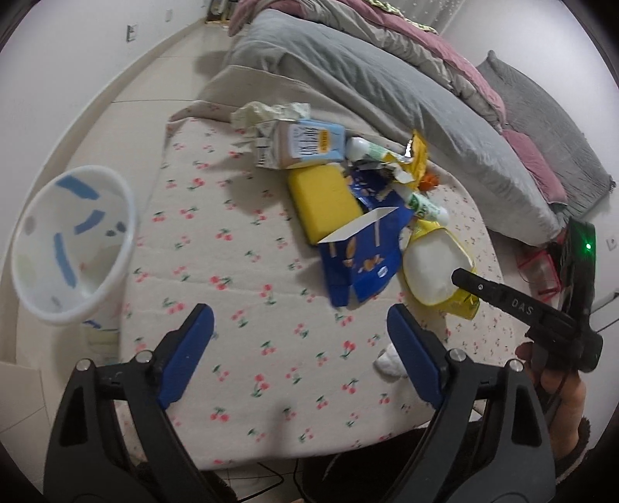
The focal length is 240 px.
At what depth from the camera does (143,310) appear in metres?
0.15

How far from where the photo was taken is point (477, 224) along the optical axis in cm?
38.5

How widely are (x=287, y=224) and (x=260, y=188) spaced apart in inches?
2.03

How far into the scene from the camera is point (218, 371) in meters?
0.15

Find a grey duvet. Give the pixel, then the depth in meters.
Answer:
(387, 85), 0.295 meters

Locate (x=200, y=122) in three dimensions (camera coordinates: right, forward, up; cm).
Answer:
(-12.9, 26.2, 15.9)

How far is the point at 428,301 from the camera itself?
22.9 centimetres

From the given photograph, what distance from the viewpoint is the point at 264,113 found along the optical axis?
21.4 centimetres

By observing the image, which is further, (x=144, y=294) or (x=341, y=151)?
(x=341, y=151)

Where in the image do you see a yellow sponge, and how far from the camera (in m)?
(323, 197), 0.231 m

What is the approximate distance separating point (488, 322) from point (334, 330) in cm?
28.5

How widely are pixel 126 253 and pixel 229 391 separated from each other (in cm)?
14.6

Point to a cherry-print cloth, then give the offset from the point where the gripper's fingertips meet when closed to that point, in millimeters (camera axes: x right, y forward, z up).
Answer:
(240, 279), offset (-50, 66, 5)

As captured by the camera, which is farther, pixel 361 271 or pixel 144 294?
pixel 361 271

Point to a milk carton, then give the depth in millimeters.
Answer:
(306, 143), 223 millimeters

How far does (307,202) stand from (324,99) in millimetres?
159

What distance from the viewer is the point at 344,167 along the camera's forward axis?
31.4 centimetres

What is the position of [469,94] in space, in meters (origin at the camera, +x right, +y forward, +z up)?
(0.912, 0.841, 0.802)

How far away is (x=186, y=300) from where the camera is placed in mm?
171

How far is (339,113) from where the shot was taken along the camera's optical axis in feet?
0.94

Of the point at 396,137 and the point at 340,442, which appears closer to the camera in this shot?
the point at 340,442
